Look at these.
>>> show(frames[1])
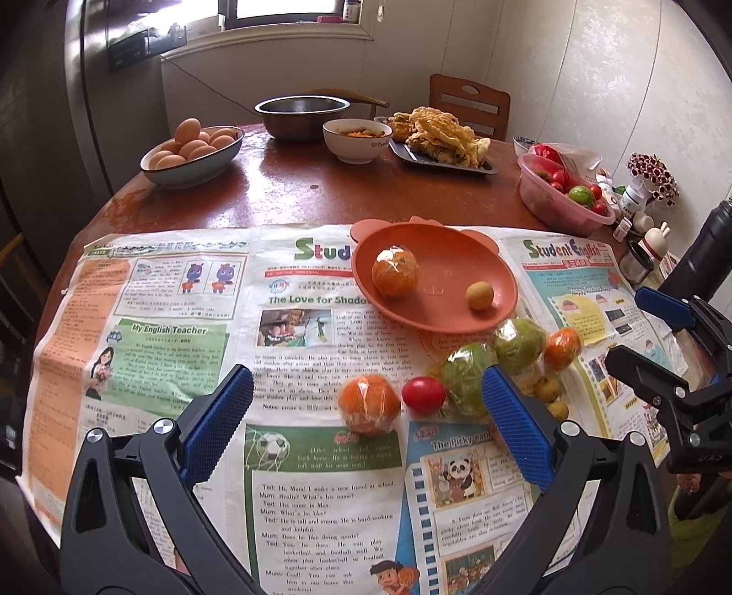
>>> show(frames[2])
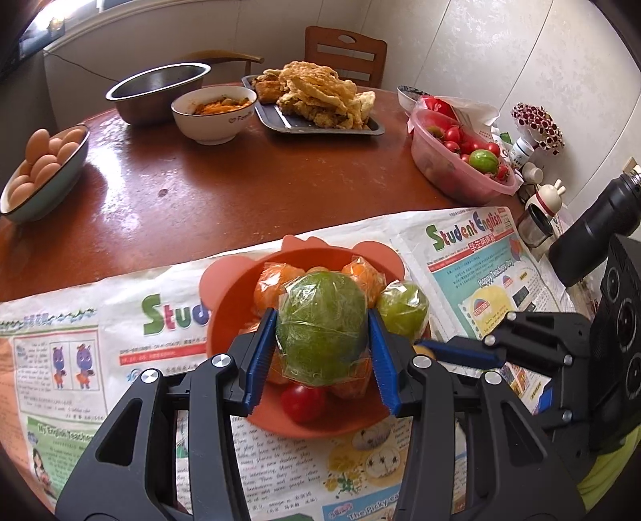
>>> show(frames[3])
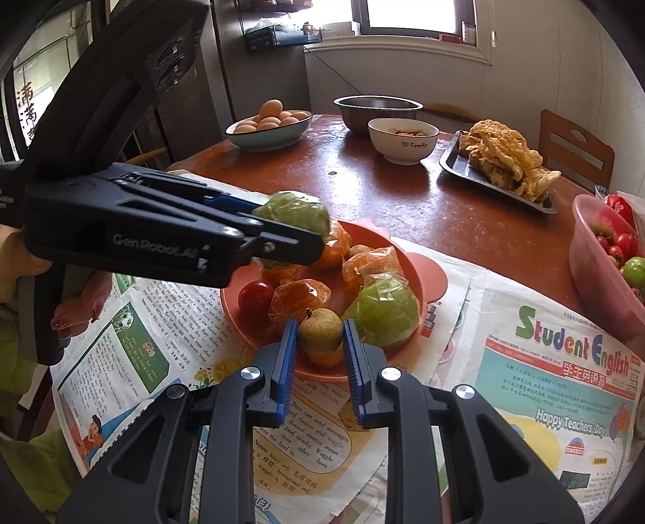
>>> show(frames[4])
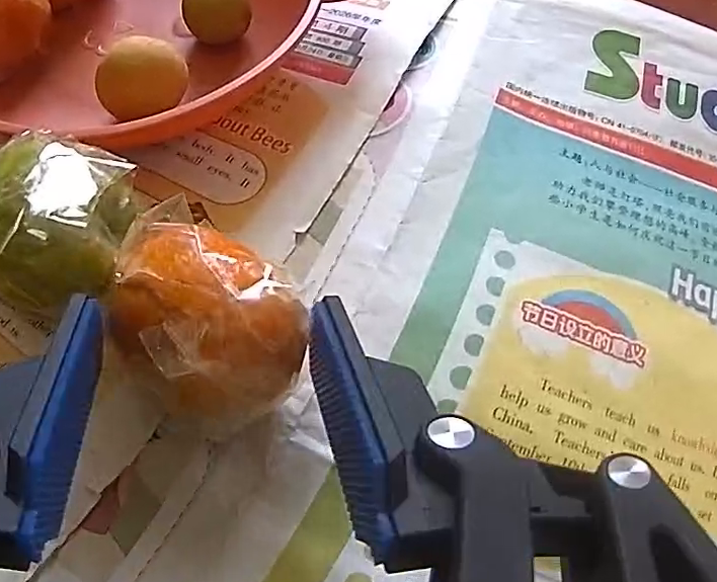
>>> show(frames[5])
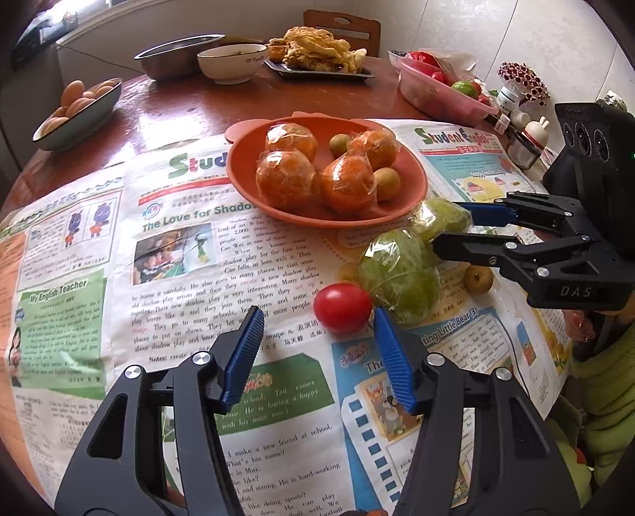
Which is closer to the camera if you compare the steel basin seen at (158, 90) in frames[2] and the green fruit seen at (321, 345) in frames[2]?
Depth-wise, of the steel basin seen at (158, 90) in frames[2] and the green fruit seen at (321, 345) in frames[2], the nearer is the green fruit.
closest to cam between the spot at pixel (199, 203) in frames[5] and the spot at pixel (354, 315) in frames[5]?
In the comparison between the spot at pixel (199, 203) in frames[5] and the spot at pixel (354, 315) in frames[5], the closer to the camera is the spot at pixel (354, 315) in frames[5].
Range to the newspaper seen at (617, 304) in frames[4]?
The camera sees the newspaper seen at (617, 304) in frames[4] at a depth of 15.3 centimeters.
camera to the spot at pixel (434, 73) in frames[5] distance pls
The spot at pixel (434, 73) in frames[5] is at a depth of 34.9 centimeters.
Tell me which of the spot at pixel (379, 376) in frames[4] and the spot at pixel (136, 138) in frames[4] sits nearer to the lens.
Of the spot at pixel (379, 376) in frames[4] and the spot at pixel (136, 138) in frames[4], the camera is closer to the spot at pixel (379, 376) in frames[4].
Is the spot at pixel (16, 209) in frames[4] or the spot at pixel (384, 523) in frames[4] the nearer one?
In the comparison between the spot at pixel (16, 209) in frames[4] and the spot at pixel (384, 523) in frames[4], the closer to the camera is the spot at pixel (384, 523) in frames[4].
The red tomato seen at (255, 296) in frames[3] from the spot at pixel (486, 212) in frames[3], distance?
The straight-line distance between the red tomato seen at (255, 296) in frames[3] and the spot at pixel (486, 212) in frames[3] is 28.8 centimeters.
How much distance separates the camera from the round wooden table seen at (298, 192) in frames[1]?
The round wooden table seen at (298, 192) in frames[1] appears at a camera distance of 35.4 centimeters.
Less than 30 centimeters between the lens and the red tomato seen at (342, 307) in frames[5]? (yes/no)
Yes
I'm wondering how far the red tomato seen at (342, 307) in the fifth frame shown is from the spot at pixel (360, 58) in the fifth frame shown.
Measured in 3D, the distance from the spot at pixel (360, 58) in the fifth frame shown to the red tomato seen at (342, 307) in the fifth frame shown is 47.5 centimeters.
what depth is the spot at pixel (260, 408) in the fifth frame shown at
The range from the camera to the spot at pixel (260, 408) in the fifth frame shown is 10.3 centimeters.
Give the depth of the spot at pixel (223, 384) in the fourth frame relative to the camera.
Judging by eye, the spot at pixel (223, 384) in the fourth frame is 11.1 centimeters from the camera.
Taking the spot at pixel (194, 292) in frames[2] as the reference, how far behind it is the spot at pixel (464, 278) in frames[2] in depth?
Depth-wise, the spot at pixel (464, 278) in frames[2] exceeds the spot at pixel (194, 292) in frames[2] by 7.5 centimeters.
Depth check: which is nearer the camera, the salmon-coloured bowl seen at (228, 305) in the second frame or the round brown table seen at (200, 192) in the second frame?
In the depth comparison of the salmon-coloured bowl seen at (228, 305) in the second frame and the round brown table seen at (200, 192) in the second frame, the closer one is the salmon-coloured bowl.
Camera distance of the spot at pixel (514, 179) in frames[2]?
The spot at pixel (514, 179) in frames[2] appears at a camera distance of 29.7 centimeters.
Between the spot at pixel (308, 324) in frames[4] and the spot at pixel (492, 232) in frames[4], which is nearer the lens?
In the depth comparison of the spot at pixel (492, 232) in frames[4] and the spot at pixel (308, 324) in frames[4], the closer one is the spot at pixel (308, 324) in frames[4].
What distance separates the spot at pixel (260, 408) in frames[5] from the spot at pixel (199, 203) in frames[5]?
Taking depth into account, the spot at pixel (260, 408) in frames[5] and the spot at pixel (199, 203) in frames[5] are 14.2 centimeters apart.
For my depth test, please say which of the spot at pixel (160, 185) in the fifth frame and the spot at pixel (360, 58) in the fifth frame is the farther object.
As for the spot at pixel (160, 185) in the fifth frame and the spot at pixel (360, 58) in the fifth frame, the farther away is the spot at pixel (360, 58) in the fifth frame.
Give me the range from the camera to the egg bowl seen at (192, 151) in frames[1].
The range from the camera to the egg bowl seen at (192, 151) in frames[1] is 32.7 centimeters.
